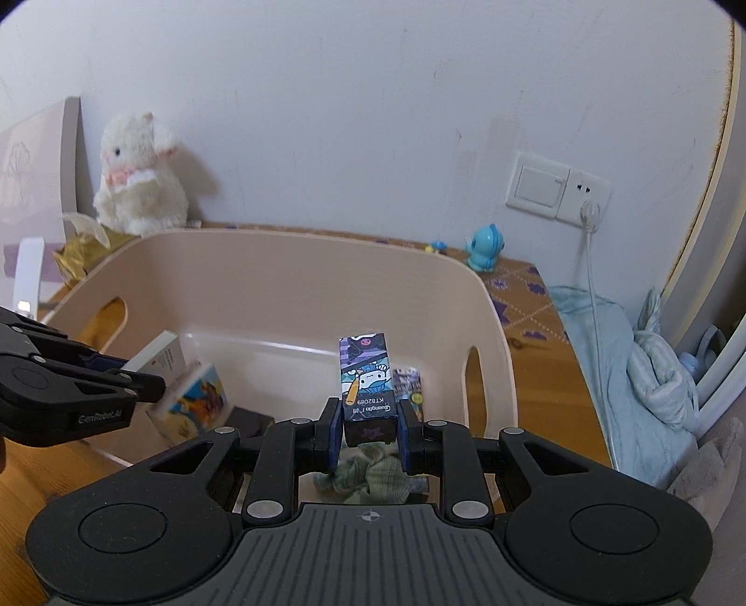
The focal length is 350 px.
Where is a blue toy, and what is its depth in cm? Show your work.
Position in the image: (485, 250)
Endpoints: (469, 241), (499, 254)
Size in the image = sqrt((499 - 469)**2 + (254 - 241)**2) = 33 px
True size ~ 4.6 cm
Distance from the camera = focal length * true size / size in the image = 350 * 4.6 / 33 = 48.8 cm
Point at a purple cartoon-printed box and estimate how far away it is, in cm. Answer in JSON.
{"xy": [367, 378], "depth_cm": 14.7}
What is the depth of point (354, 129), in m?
0.440
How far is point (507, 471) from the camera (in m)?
0.081
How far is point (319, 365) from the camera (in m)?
0.320
